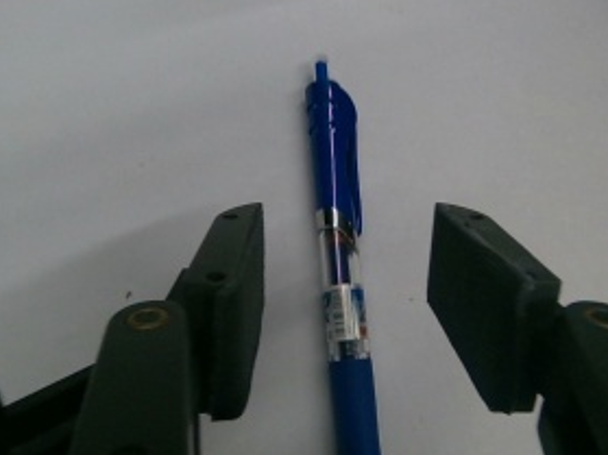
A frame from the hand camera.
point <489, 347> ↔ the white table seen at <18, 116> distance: 5 inches.
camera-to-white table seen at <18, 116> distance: 5 inches.
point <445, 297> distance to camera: 4 inches.
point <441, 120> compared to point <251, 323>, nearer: Point <251, 323>.
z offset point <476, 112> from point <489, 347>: 4 inches.
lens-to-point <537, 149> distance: 7 inches.
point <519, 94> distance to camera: 7 inches.
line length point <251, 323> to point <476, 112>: 5 inches.
